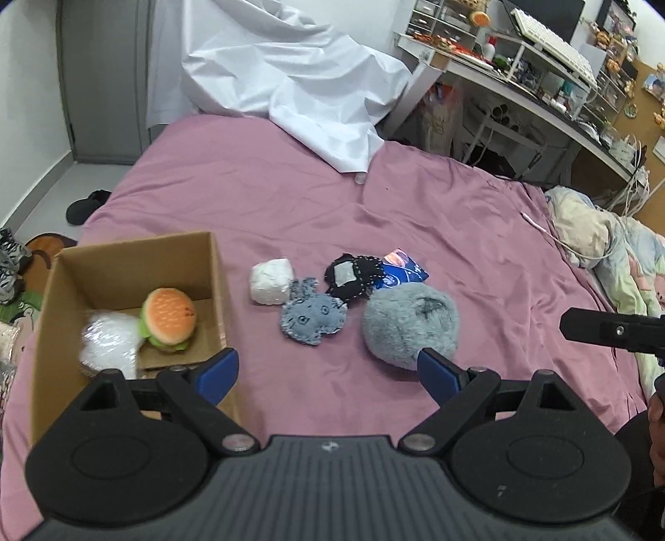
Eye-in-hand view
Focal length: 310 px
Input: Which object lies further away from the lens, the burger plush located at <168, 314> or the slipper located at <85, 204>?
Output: The slipper.
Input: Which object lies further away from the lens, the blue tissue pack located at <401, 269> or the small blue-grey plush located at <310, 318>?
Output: The blue tissue pack.
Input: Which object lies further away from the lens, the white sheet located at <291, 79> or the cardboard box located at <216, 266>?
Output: The white sheet.
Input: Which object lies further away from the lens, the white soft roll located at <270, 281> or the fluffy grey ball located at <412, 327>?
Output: The white soft roll.
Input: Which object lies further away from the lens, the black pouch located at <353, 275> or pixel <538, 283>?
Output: Pixel <538, 283>.
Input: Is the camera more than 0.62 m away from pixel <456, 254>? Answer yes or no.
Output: No.
